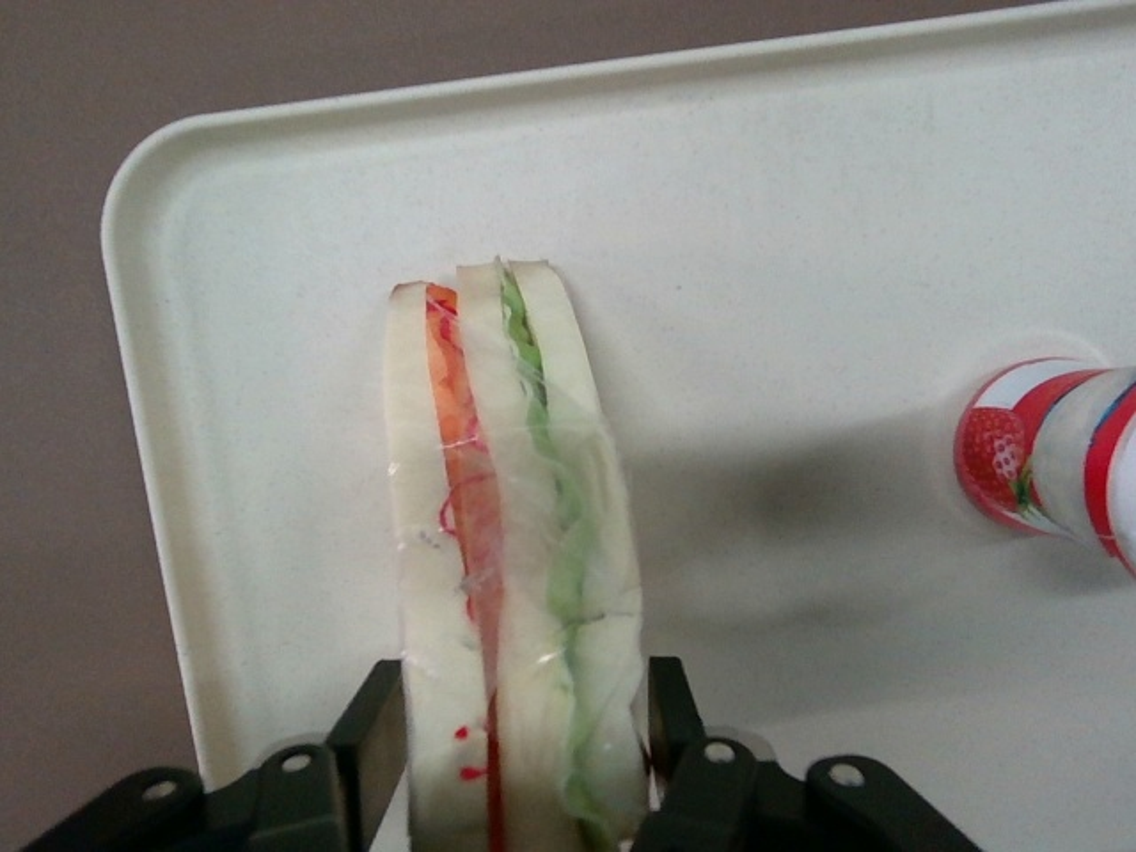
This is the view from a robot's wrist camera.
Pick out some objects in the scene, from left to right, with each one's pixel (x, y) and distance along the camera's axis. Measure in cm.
white tray: [790, 268]; 19.3 cm
red white strawberry container: [1048, 446]; 16.1 cm

